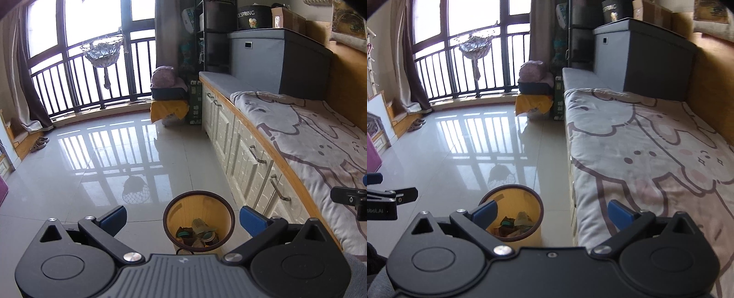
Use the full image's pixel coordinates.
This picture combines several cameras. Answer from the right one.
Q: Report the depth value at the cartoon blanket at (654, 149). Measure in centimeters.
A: 37.8 centimeters
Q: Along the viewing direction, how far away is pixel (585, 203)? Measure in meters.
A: 0.266 meters
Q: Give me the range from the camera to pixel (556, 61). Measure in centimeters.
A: 160.7 centimeters
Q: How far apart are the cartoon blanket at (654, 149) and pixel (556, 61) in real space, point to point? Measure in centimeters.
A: 161.4 centimeters
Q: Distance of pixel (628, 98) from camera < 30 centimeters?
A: No
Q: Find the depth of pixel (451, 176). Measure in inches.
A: 42.1 inches
